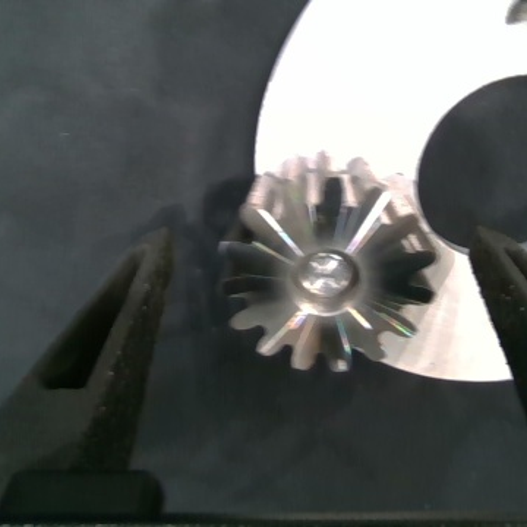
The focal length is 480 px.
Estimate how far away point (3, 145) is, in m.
0.138
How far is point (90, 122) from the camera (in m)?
0.134
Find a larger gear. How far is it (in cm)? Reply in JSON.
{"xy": [334, 253], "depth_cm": 11.1}
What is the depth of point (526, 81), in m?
0.121
